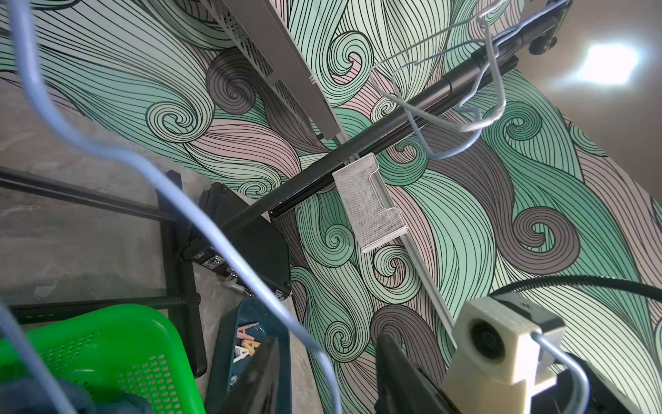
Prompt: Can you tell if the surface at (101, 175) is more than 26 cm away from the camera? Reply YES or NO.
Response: YES

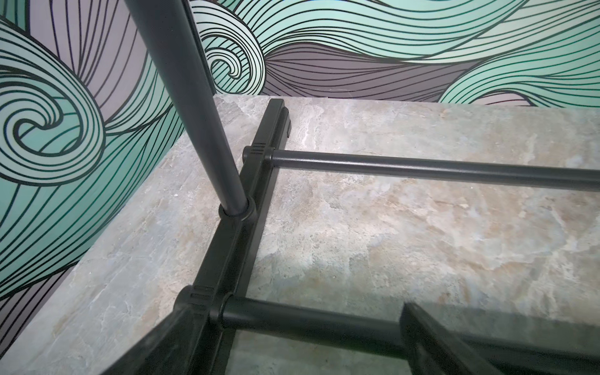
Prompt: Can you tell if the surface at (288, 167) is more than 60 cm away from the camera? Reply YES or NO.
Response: NO

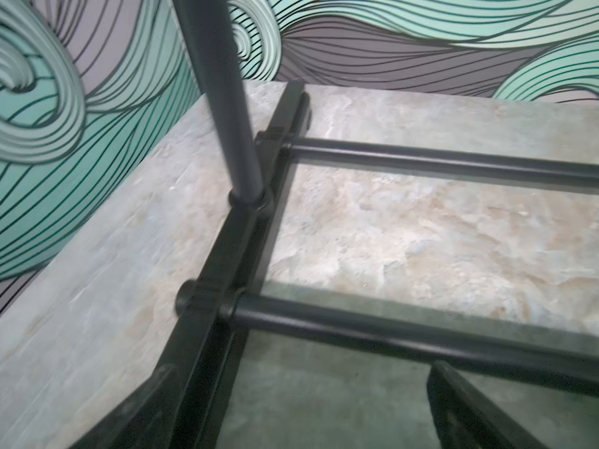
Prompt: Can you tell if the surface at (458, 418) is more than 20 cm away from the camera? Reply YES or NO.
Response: NO

